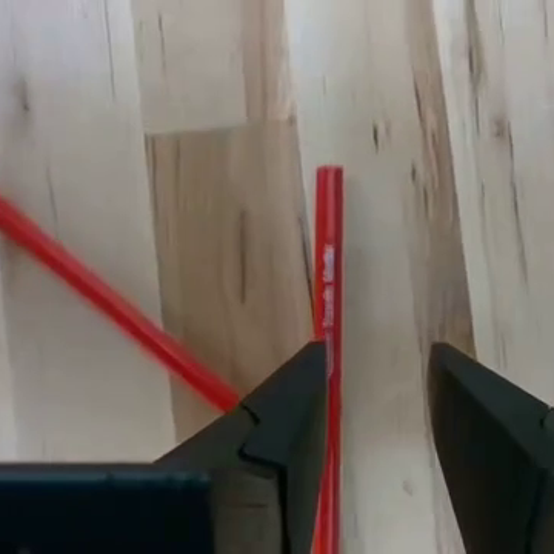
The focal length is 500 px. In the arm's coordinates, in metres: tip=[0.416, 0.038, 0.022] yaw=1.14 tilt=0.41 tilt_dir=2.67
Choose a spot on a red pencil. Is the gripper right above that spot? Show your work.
Red pencil: pixel (328, 293)
Where the gripper would land: (374, 355)
Offset right in the picture ≈ -0.013 m
Offset up in the picture ≈ 0.018 m
Picture right, in the arm's axes = (cos(yaw), sin(yaw)) = (cos(1.14), sin(1.14)) = (0.418, 0.909)
Picture up, in the arm's axes = (-sin(yaw), cos(yaw)) = (-0.909, 0.418)
Move = offset right · picture right + offset up · picture up = -0.013 · (0.418, 0.909) + 0.018 · (-0.909, 0.418) = (-0.022, -0.004) m
Goal = tip + move = (0.416, 0.038) + (-0.022, -0.004) = (0.394, 0.034) m
Length of the move = √((-0.022)² + (-0.004)²) = 0.022 m
Lined up (within 0.02 m)? 0.022 ≥ 0.02, so no
